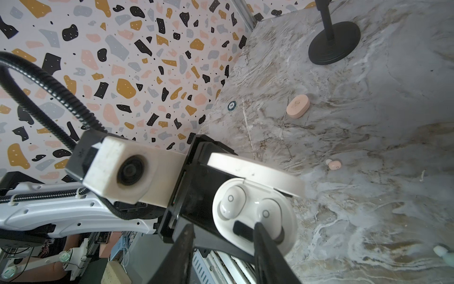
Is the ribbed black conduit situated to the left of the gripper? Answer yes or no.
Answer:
yes
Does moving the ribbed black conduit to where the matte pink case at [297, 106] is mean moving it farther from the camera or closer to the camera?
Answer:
farther
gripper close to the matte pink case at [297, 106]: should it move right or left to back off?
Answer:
left
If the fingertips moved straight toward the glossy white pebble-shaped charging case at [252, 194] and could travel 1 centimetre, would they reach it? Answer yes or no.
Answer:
no
